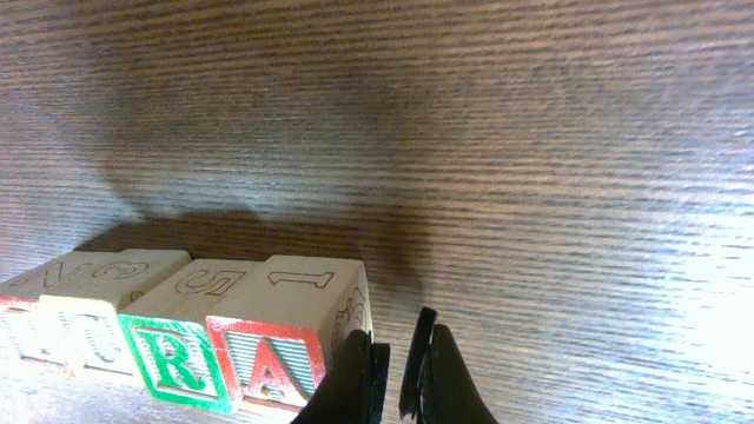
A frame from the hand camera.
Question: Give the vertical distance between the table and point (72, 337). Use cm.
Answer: 3.0

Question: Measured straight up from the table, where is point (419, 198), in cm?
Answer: 0.0

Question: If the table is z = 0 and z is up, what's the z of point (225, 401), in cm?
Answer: 3.0

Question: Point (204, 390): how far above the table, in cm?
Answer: 3.0

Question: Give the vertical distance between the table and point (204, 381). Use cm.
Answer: 3.0

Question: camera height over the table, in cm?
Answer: 8.9

